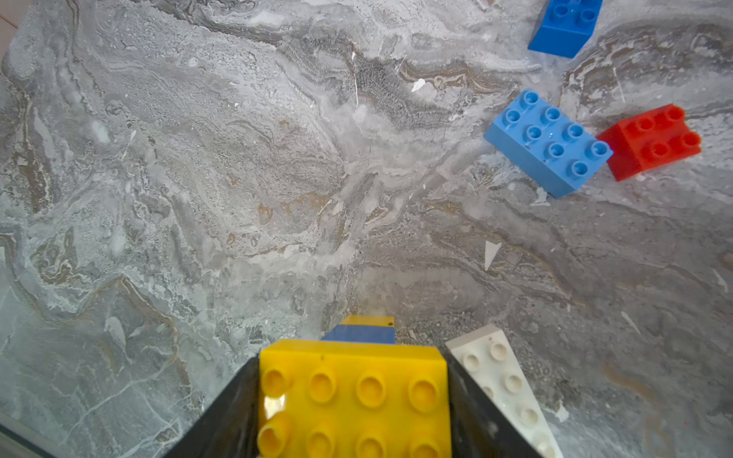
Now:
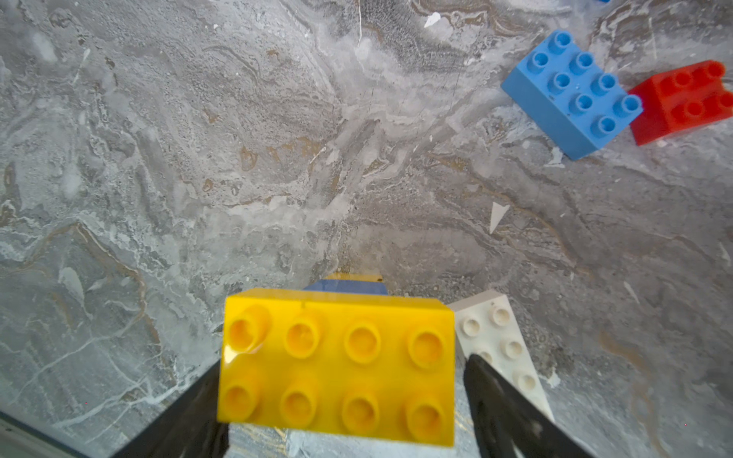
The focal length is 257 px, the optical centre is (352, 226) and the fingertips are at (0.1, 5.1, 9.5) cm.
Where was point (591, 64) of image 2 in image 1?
[560, 117]
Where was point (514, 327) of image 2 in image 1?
[513, 361]
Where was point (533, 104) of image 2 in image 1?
[512, 152]
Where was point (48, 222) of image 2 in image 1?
[98, 277]
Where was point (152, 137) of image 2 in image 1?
[184, 200]
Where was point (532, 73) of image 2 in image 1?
[507, 127]
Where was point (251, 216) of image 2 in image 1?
[268, 264]
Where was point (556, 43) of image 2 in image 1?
[526, 101]
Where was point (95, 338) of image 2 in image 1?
[134, 381]
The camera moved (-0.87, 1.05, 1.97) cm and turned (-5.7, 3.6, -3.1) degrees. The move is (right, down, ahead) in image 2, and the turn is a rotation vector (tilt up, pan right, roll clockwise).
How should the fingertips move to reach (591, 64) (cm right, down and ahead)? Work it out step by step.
Same point in image 1: (560, 117)
Lens distortion: small
Corrected for the turn = (560, 117) rotated by (5.7, -3.6, 3.1) degrees = (549, 103)
Disparity in x = 549 − 591 = -42 px
Pixels from centre = 549 − 352 = 197 px
Depth = (focal length × move right − pixels from centre × move ahead) ÷ disparity = (257 × (-0.87) − 197 × 1.97) ÷ (-42) = (-223.59 − 388.09) ÷ (-42) = -611.68 ÷ (-42) = 14.6 cm
Right of the camera ≈ 13.7 cm
Down from the camera ≈ -8.6 cm
Offset = (right, down, depth) − fingertips = (13.7, -8.6, 14.6) − (0.1, 5.1, 9.5) = (13.6, -13.7, 5.1) cm
Would closing now pinch that exact spot? no
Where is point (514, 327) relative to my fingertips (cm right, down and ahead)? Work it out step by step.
Same point in image 1: (513, 361)
Lens distortion: small
Corrected for the turn = (513, 361) rotated by (5.7, -3.6, 3.1) degrees = (479, 333)
Disparity in x = 479 − 514 = -35 px
Pixels from centre = 479 − 352 = 127 px
Depth = (focal length × move right − pixels from centre × move ahead) ÷ disparity = (257 × (-0.87) − 127 × 1.97) ÷ (-35) = (-223.59 − 250.19) ÷ (-35) = -473.78 ÷ (-35) = 13.5 cm
Right of the camera ≈ 8.6 cm
Down from the camera ≈ 5.0 cm
Offset = (right, down, depth) − fingertips = (8.6, 5.0, 13.5) − (0.1, 5.1, 9.5) = (8.5, -0.1, 4.0) cm
Would closing now pinch that exact spot? no
